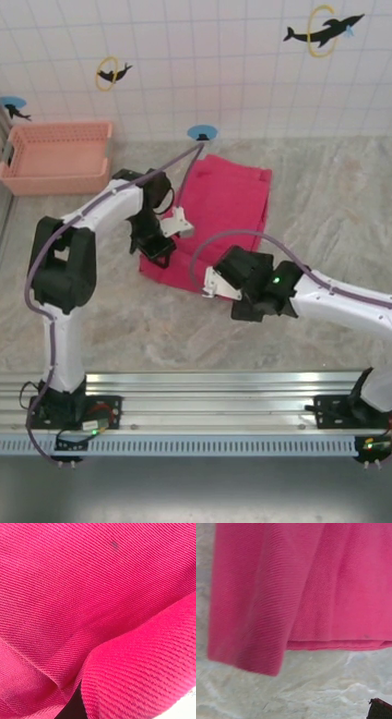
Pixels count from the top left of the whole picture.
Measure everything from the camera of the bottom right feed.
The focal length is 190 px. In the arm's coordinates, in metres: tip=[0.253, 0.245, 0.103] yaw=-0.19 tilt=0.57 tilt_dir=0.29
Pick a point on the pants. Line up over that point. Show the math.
Pants: pixel (333, 581)
Where the gripper would land: (222, 660)
Offset right in the picture ≈ 0.122 m
Offset up in the picture ≈ 0.074 m
Picture right, in the arm's axes = (cos(yaw), sin(yaw)) = (cos(-0.19), sin(-0.19)) = (0.982, -0.189)
Picture up, in the arm's axes = (-sin(yaw), cos(yaw)) = (0.189, 0.982)
Move = offset right × picture right + offset up × picture up = 0.122 × (0.982, -0.189) + 0.074 × (0.189, 0.982) = (0.134, 0.050) m
New position = tip + move = (0.253, 0.245) + (0.134, 0.050) = (0.387, 0.295) m
Distance to move = √(0.134² + 0.050²) = 0.143 m
Lined up to begin with (within 0.02 m)? 0.143 ≥ 0.02, so no
